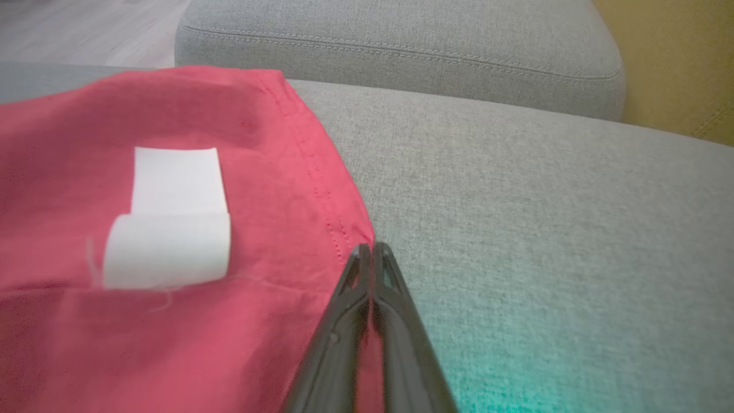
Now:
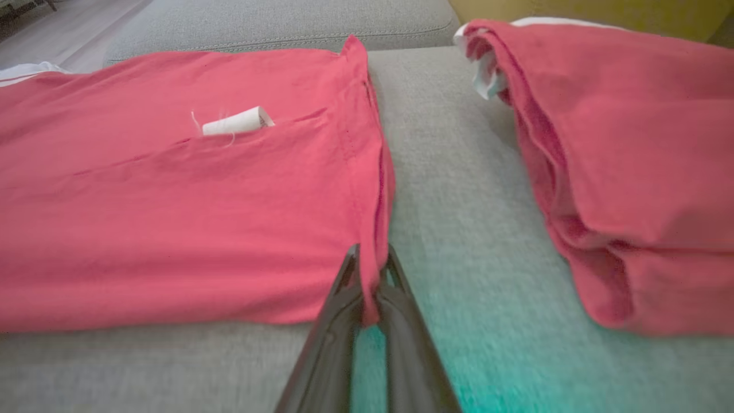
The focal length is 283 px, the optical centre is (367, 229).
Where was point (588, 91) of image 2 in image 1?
out of view
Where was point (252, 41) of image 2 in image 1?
[363, 41]
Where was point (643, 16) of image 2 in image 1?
out of view
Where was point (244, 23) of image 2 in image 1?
[359, 15]
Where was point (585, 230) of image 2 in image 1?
out of view
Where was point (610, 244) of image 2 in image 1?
out of view
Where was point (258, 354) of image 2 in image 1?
out of view
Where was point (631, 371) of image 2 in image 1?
out of view
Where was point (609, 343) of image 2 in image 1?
out of view
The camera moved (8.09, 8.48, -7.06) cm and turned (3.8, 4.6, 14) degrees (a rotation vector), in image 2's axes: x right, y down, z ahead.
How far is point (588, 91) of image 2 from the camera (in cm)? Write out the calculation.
Same point in image 1: out of view, so can't triangulate
Depth by eye ≈ 10.6 cm
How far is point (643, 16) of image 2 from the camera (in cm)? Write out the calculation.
Same point in image 1: out of view, so can't triangulate
Depth by eye ≈ 32.0 cm
